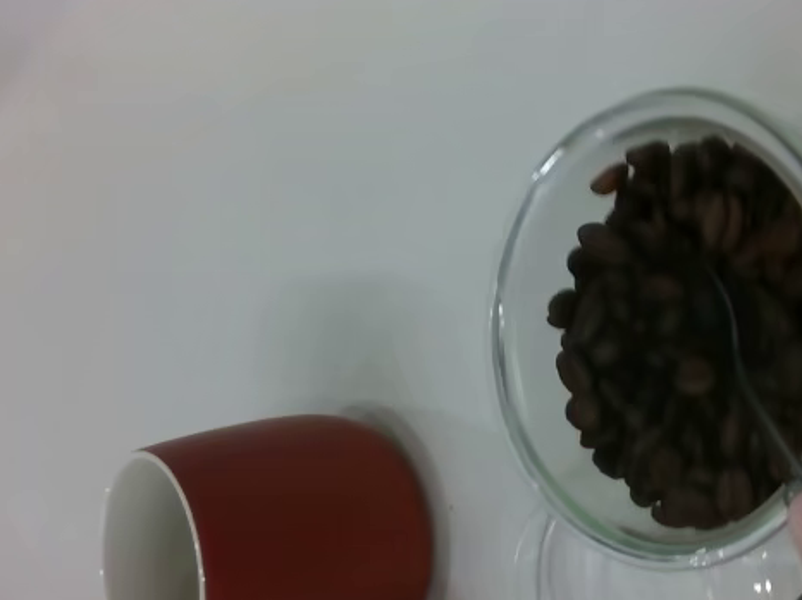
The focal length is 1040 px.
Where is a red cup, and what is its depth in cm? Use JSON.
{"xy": [271, 552], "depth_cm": 32.1}
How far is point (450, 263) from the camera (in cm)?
35.6
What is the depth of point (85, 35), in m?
0.568
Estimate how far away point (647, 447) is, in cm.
21.4
